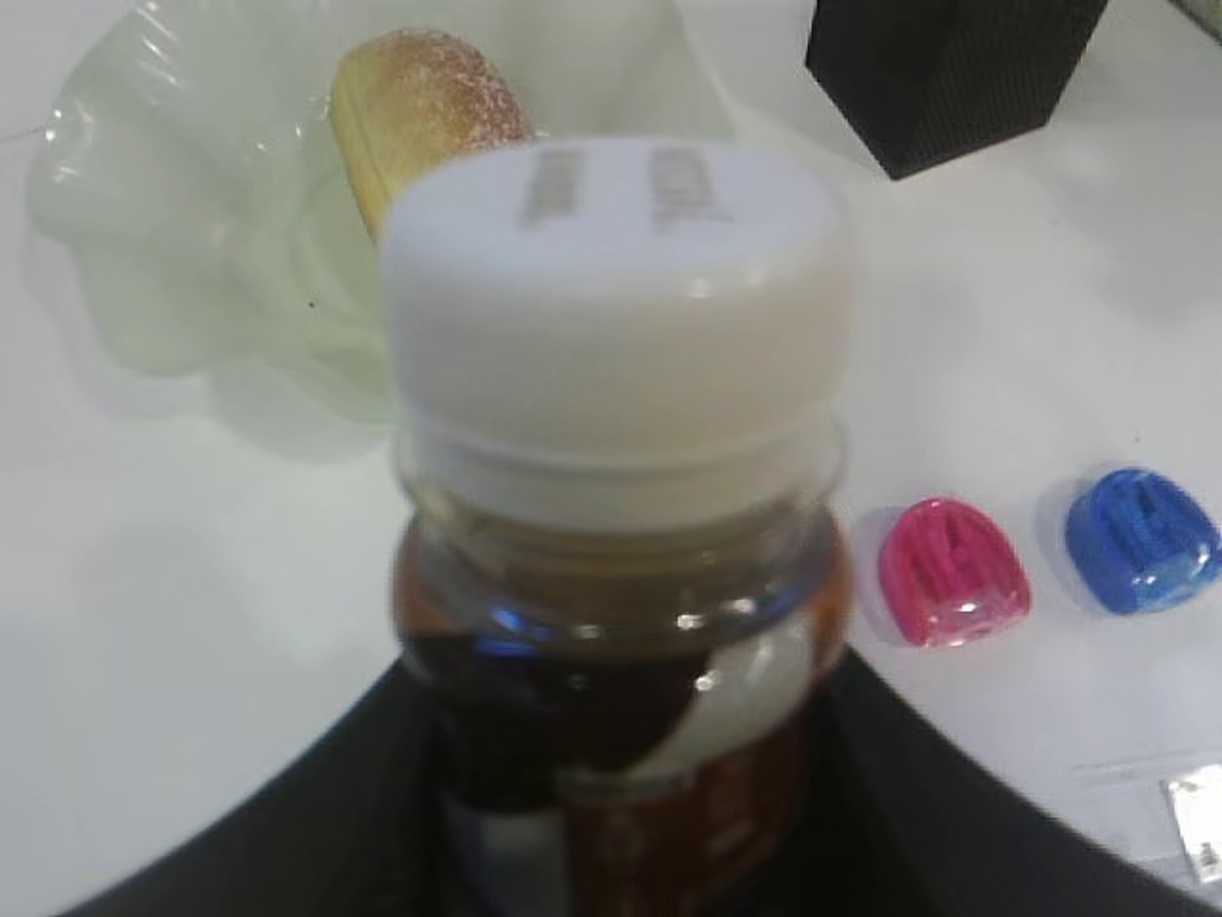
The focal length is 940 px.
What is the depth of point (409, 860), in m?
0.078
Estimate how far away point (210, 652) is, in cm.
27.7
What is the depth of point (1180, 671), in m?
0.277
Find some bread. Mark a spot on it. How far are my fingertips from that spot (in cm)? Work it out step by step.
Where the fingertips would meet: at (630, 675), depth ≈ 12.0 cm
Bread: at (417, 100), depth ≈ 29.8 cm
Forward = object depth − fingertip depth = 29.8 − 12.0 = 17.8 cm
Right of the fingertips ≈ -6.4 cm
Down from the fingertips ≈ -13.5 cm
Straight-line distance = √(forward² + right² + down²) = √(17.8² + (-6.4)² + (-13.5)²) = 23.2 cm
